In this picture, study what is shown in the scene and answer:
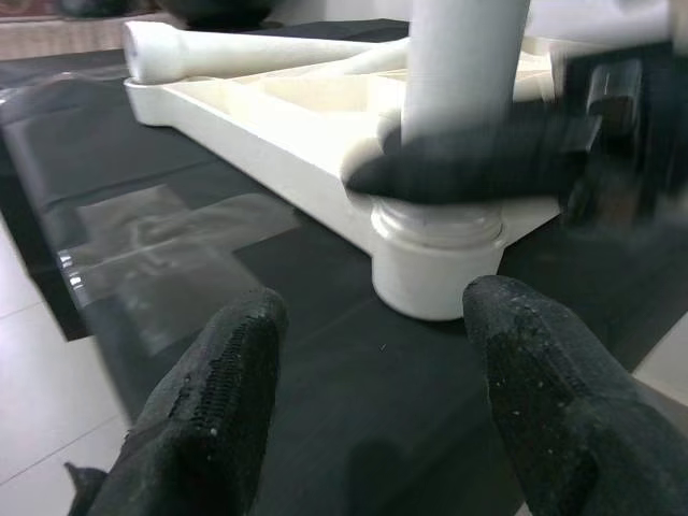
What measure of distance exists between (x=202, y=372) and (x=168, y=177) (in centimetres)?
25.5

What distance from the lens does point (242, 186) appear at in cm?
28.1

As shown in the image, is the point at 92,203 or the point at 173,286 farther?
the point at 92,203

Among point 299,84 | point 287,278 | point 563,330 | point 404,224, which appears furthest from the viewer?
point 299,84

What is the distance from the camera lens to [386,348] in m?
0.169

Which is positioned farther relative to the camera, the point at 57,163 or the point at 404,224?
the point at 57,163

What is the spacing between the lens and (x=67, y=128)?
36.4cm

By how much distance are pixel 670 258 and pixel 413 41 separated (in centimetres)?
18.8

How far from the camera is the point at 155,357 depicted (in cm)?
16.1

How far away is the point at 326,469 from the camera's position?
132mm

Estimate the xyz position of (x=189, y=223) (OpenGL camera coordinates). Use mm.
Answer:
(-91, 21, -242)

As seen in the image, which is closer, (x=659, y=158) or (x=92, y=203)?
(x=659, y=158)

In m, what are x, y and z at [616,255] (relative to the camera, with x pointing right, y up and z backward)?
(0.138, 0.003, -0.223)

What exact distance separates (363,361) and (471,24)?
11.9 centimetres

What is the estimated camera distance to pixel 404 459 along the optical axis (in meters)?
0.135

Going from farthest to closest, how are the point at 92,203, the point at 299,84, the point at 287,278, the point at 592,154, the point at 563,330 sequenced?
the point at 299,84 → the point at 92,203 → the point at 287,278 → the point at 592,154 → the point at 563,330

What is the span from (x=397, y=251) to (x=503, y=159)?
58 millimetres

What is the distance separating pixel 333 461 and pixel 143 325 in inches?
3.78

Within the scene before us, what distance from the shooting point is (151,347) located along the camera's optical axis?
16.5 centimetres

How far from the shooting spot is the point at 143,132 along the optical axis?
36.0 cm

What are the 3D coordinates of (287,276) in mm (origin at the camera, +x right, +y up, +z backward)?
(-30, -8, -205)

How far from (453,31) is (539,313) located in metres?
0.096

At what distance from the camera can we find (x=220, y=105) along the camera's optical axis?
36.0cm
